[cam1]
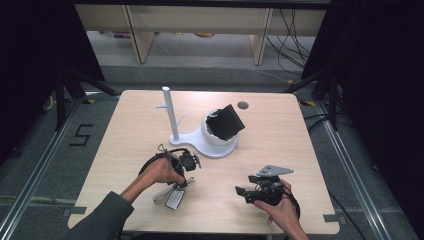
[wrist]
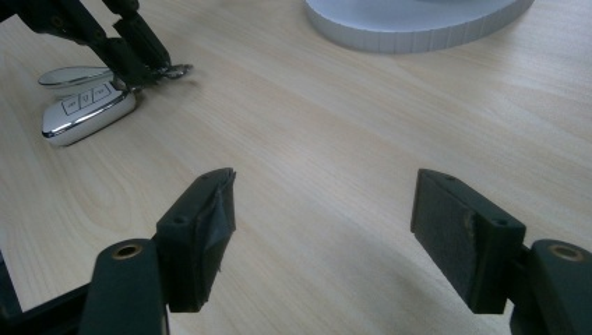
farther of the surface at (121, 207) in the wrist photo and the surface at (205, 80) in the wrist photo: the surface at (205, 80) in the wrist photo
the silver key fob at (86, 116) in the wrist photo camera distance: 20.8 centimeters
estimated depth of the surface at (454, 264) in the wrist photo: 7.9 centimeters
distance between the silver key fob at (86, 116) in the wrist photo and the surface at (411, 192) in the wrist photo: 21.5 centimeters
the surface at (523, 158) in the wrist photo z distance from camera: 14.3 centimeters
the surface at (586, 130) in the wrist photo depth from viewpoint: 14.4 centimeters
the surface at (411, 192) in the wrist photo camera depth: 14.6 centimeters
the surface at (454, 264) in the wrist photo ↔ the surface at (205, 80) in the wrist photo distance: 20.4 centimeters
